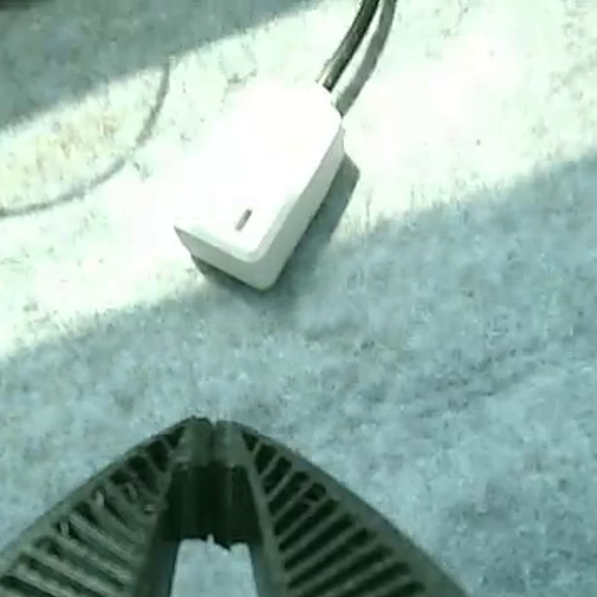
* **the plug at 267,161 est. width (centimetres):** 4
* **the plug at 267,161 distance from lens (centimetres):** 20
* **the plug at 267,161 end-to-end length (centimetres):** 6
